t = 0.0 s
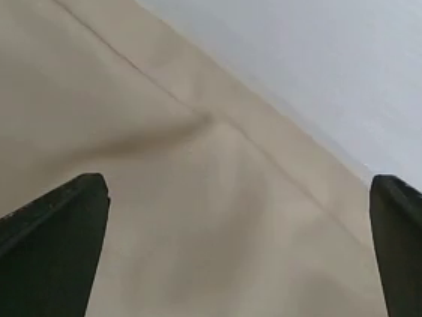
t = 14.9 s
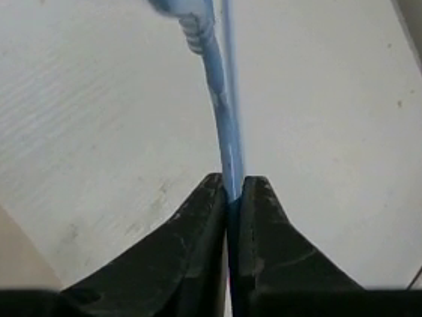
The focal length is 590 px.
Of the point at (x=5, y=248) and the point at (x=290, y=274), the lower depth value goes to the point at (x=290, y=274).
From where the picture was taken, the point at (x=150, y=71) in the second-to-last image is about 24.9 cm away.
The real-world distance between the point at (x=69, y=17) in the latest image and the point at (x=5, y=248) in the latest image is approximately 13.0 cm.
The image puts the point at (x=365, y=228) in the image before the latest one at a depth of 25.8 cm.
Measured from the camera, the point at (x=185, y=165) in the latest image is 38.2 cm away.
